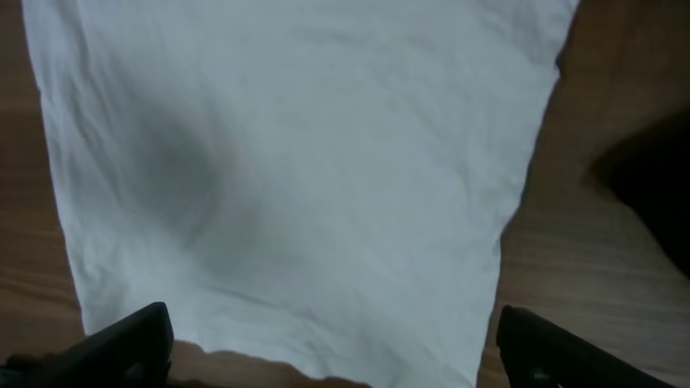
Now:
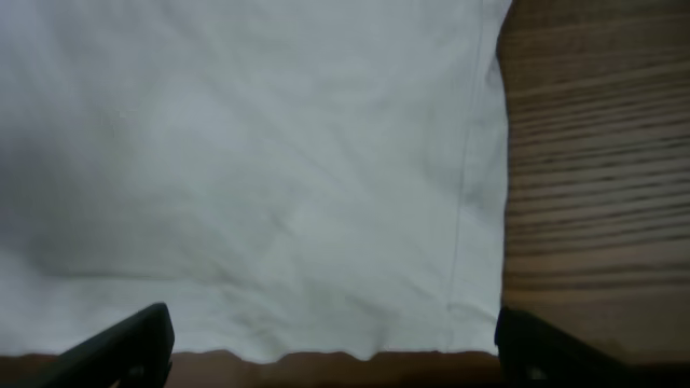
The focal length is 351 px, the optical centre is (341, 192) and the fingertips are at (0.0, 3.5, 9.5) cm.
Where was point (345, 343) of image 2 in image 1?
[370, 378]
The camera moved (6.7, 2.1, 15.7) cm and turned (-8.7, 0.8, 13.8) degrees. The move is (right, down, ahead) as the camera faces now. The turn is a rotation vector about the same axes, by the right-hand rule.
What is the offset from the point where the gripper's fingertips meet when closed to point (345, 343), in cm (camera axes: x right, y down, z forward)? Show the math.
Match in image 1: (370, 378)
Lens distortion: small
Corrected for the turn = (370, 378) rotated by (8.7, -0.8, -13.8) degrees = (398, 304)
Parallax in x = 398 − 345 = 53 px
Pixels from centre = 398 − 341 = 57 px
Depth = (focal length × move right − pixels from centre × move ahead) ÷ parallax = (351 × 6.7 − 57 × 15.7) ÷ 53 = (2351.7 − 894.9) ÷ 53 = 1456.8 ÷ 53 = 27.5 cm
Right of the camera = (x − centre x) × depth ÷ focal length = (345 − 341) × 27.5 ÷ 351 = 0.3 cm
Down from the camera = (y − centre y) × depth ÷ focal length = (343 − 192) × 27.5 ÷ 351 = 11.8 cm
Offset = (right, down, depth) − fingertips = (0.3, 11.8, 27.5) − (0.0, 3.5, 9.5) = (0.3, 8.3, 18.0) cm
Between the fingers? no
